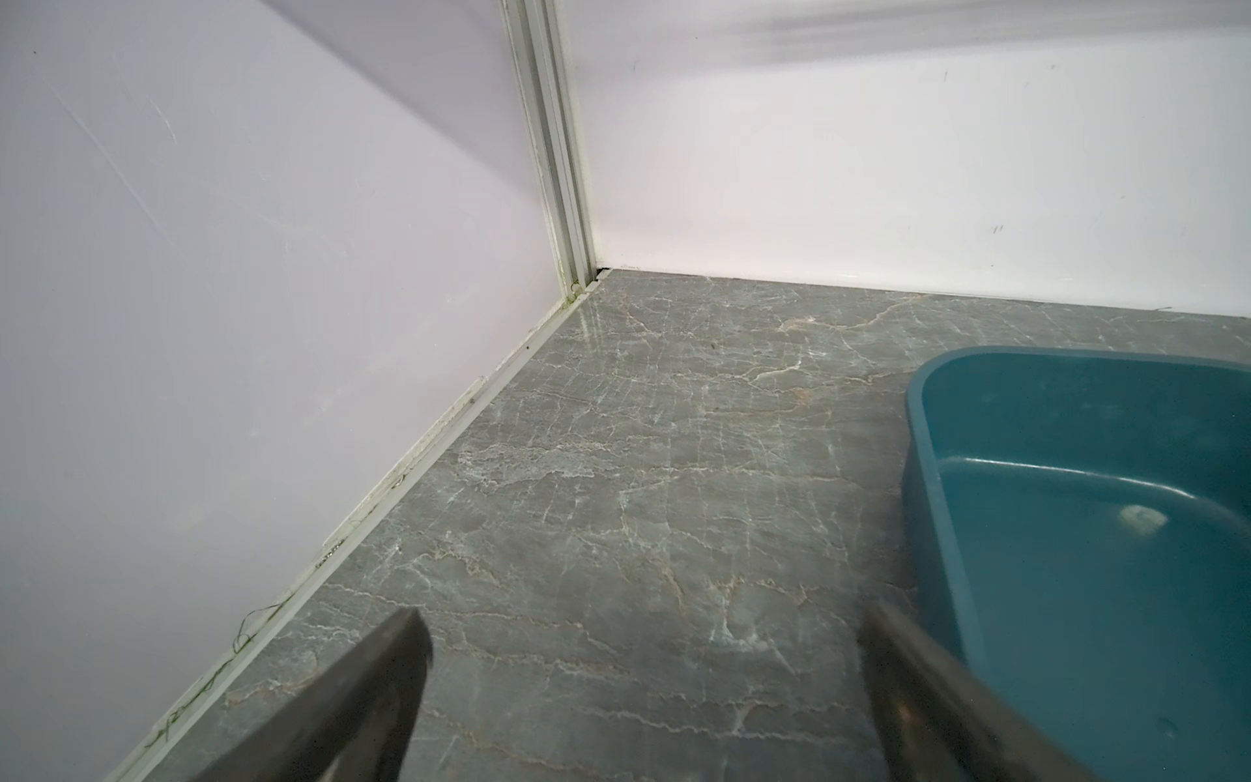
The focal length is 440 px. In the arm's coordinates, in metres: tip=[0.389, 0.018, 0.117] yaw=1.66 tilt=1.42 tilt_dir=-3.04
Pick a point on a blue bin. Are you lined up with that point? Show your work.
Blue bin: at (922, 434)
Spot straight below the gripper: below the image
Gap right in the image ≈ 0.115 m
Gap up in the image ≈ 0.084 m
Image right, in the arm's axes = (cos(yaw), sin(yaw)) = (cos(1.66), sin(1.66)) = (-0.089, 0.996)
Image up, in the arm's axes = (-sin(yaw), cos(yaw)) = (-0.996, -0.089)
Move = gap right × image right + gap up × image up = 0.115 × (-0.089, 0.996) + 0.084 × (-0.996, -0.089) = (-0.094, 0.107) m
Target = tip + move = (0.389, 0.018) + (-0.094, 0.107) = (0.295, 0.125) m
Length of the move = √((-0.094)² + 0.107²) = 0.142 m
Lined up (within 0.02 m)? 0.142 ≥ 0.02, so no
